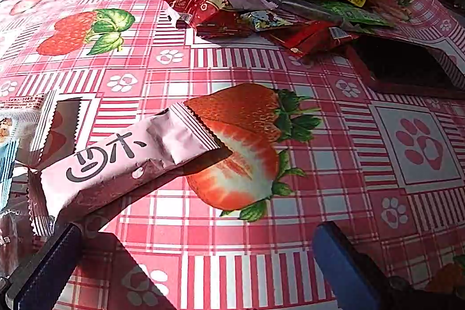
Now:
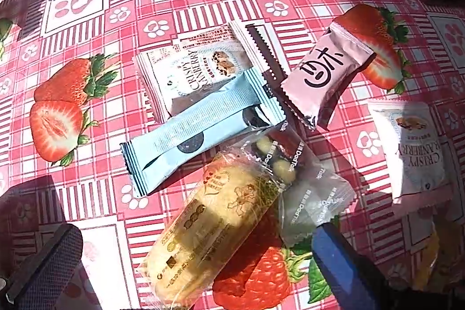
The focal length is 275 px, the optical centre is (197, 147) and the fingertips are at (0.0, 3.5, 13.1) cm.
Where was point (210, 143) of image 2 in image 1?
out of view
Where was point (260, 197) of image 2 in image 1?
out of view
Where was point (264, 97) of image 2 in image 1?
[5, 175]
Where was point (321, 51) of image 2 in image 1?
[119, 136]
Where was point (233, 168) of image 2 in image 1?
out of view
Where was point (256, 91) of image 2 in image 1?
[2, 167]
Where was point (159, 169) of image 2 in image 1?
out of view
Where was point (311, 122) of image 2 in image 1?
[53, 226]
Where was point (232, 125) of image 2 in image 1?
out of view
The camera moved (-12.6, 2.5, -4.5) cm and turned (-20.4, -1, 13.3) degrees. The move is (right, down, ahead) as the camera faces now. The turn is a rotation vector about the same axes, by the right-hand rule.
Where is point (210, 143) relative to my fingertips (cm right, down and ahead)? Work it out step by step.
Same point in image 1: out of view, so can't triangulate
Depth by eye ~ 15.4 cm
Right of the camera = (x - centre x) * depth / focal length = (210 - 197) * 15.4 / 275 = 0.7 cm
Down from the camera = (y - centre y) * depth / focal length = (143 - 147) * 15.4 / 275 = -0.2 cm
From the fingertips = (right, down, depth) - fingertips = (0.7, -0.2, 15.4) - (0.0, 3.5, 13.1) = (0.7, -3.7, 2.3) cm
Between the fingers? no
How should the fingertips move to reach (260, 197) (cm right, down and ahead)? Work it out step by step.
Same point in image 1: out of view, so can't triangulate
Depth by eye ~ 13.7 cm
Right of the camera = (x - centre x) * depth / focal length = (260 - 197) * 13.7 / 275 = 3.1 cm
Down from the camera = (y - centre y) * depth / focal length = (197 - 147) * 13.7 / 275 = 2.5 cm
From the fingertips = (right, down, depth) - fingertips = (3.1, 2.5, 13.7) - (0.0, 3.5, 13.1) = (3.1, -1.0, 0.6) cm
Between the fingers? maybe
